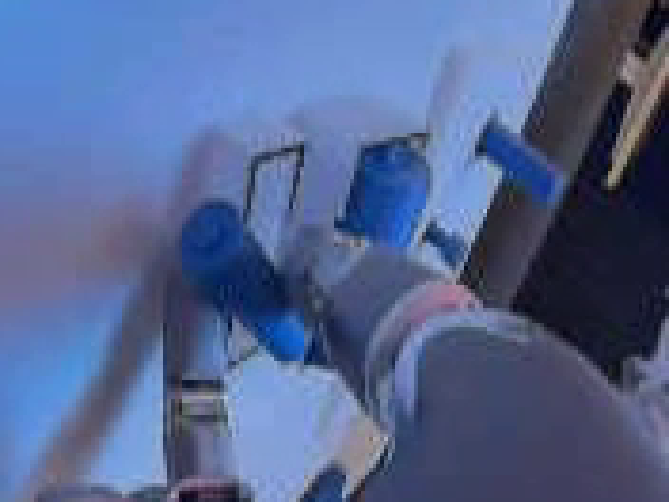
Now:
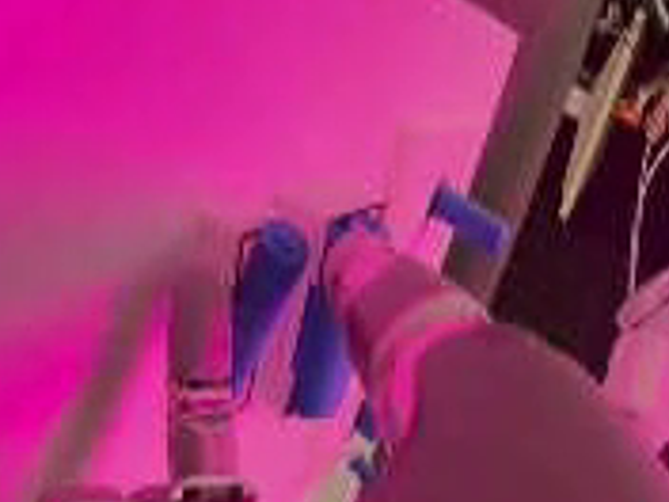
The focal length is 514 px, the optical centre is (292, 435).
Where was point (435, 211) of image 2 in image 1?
[483, 149]
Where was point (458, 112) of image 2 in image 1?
[515, 46]
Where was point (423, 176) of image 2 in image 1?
[472, 110]
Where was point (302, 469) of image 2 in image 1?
[330, 407]
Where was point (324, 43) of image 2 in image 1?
out of view
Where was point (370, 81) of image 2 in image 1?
out of view
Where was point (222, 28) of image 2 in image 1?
out of view
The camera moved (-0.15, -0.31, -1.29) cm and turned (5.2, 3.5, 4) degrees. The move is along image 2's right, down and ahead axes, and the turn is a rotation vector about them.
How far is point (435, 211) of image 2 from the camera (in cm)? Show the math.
Match in image 1: (483, 149)
Lens distortion: too large to triangulate
Depth by eye ≈ 25.1 cm
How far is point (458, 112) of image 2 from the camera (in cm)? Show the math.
Match in image 1: (515, 46)
Lens distortion: too large to triangulate
Depth by eye ≈ 24.6 cm
